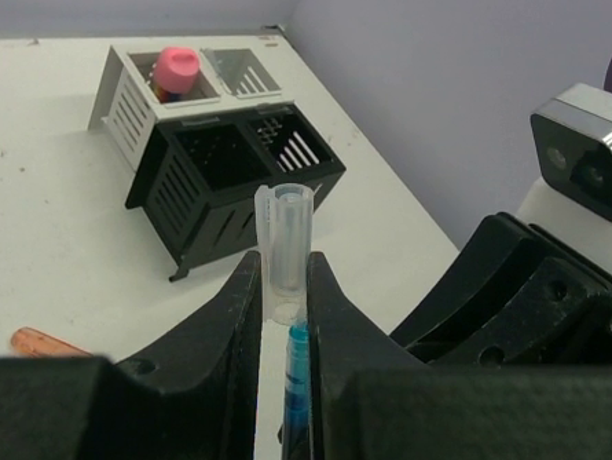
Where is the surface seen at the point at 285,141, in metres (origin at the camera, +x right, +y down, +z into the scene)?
(-0.025, -0.107, 0.643)

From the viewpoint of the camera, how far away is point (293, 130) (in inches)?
24.83

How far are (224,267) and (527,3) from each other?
54.6 cm

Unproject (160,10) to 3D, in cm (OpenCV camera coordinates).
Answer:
(-22.9, -34.4, 82.4)

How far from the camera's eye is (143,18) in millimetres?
818

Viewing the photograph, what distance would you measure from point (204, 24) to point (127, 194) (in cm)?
43.0

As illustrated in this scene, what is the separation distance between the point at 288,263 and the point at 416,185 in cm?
80.5

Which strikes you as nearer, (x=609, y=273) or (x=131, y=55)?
(x=609, y=273)

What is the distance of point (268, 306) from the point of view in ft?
0.487

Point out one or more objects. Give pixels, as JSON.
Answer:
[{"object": "clear pen cap", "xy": [285, 237]}]

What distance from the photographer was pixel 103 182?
602 mm

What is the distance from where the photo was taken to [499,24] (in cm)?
75.4

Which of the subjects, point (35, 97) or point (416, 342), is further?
point (35, 97)

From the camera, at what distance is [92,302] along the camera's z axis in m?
0.515

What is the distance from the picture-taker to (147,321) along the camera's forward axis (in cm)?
53.0

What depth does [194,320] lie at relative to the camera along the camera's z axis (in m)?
0.099

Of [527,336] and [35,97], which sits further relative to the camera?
[35,97]

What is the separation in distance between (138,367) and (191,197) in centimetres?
44.3
